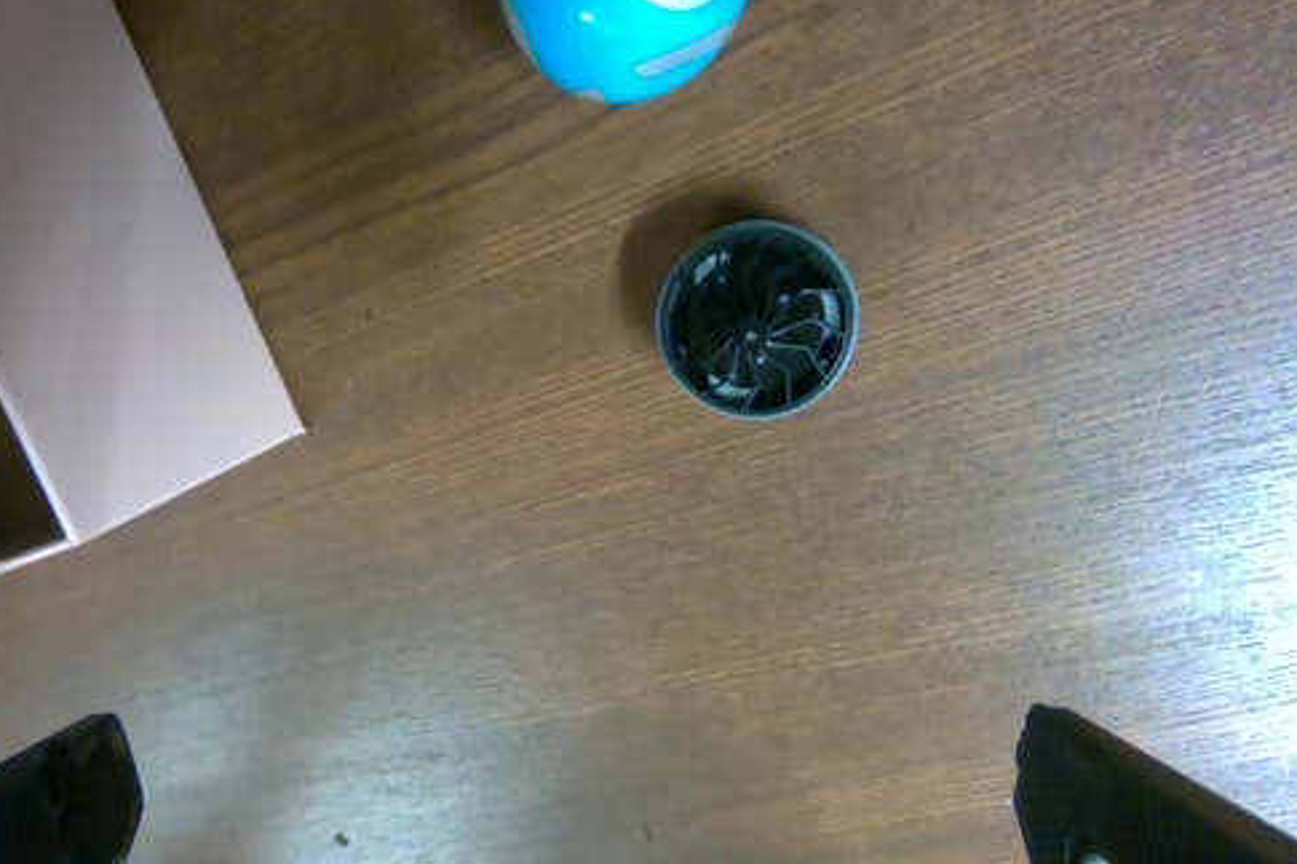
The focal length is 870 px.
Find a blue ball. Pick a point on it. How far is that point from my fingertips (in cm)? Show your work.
Where the fingertips would meet: pixel (552, 762), depth: about 9.5 cm
Blue ball: pixel (624, 28), depth: about 19.2 cm
Ahead = object depth - fingertip depth = 19.2 - 9.5 = 9.7 cm
Right of the fingertips: about 1.6 cm
Down from the fingertips: about -12.7 cm
Total distance = sqrt(ahead^2 + right^2 + down^2) = sqrt(9.7^2 + 1.6^2 + (-12.7)^2) = 16.1 cm
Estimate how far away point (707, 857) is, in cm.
31.6
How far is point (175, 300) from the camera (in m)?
0.275
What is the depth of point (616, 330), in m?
0.267
